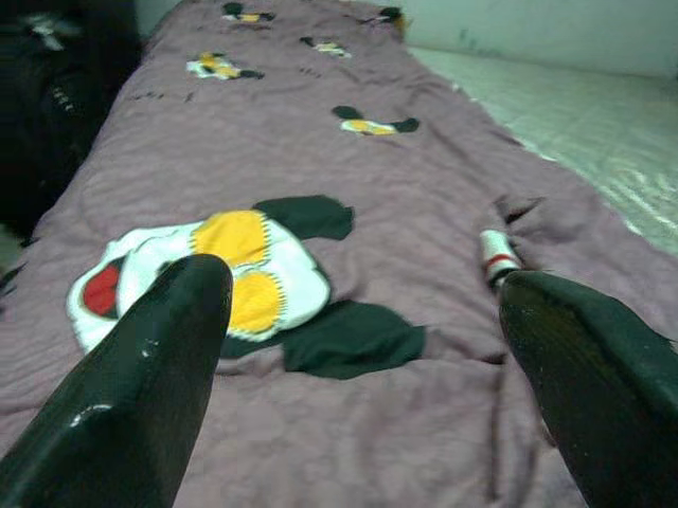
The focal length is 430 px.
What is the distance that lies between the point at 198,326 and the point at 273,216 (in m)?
0.34

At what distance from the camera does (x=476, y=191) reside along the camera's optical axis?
0.52m

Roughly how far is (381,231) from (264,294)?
150mm

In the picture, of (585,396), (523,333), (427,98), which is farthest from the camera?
(427,98)

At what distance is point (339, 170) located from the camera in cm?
52.7

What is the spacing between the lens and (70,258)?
0.34 meters

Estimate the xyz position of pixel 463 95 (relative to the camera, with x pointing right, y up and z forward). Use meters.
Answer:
(0.248, 0.317, 0.873)

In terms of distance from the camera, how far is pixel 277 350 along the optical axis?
27.1cm

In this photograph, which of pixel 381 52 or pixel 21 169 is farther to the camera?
pixel 381 52

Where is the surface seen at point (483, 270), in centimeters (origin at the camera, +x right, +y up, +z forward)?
(12.9, -1.6, 39.1)

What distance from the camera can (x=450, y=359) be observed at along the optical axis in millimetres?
291

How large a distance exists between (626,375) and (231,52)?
954 millimetres

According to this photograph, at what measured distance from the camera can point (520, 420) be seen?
0.758ft

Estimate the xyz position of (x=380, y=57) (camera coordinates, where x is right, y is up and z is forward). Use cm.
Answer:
(9.7, 47.4, 104.9)

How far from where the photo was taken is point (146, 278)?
32.7cm

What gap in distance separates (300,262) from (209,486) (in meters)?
0.19

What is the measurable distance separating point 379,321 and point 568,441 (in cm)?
23.9

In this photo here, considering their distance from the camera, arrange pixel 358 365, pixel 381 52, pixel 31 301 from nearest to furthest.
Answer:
pixel 358 365 < pixel 31 301 < pixel 381 52

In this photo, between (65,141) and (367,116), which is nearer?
(367,116)

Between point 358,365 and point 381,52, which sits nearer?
point 358,365

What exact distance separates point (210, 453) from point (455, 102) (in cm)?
79.7

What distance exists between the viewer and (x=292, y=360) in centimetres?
26.7

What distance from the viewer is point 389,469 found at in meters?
0.21
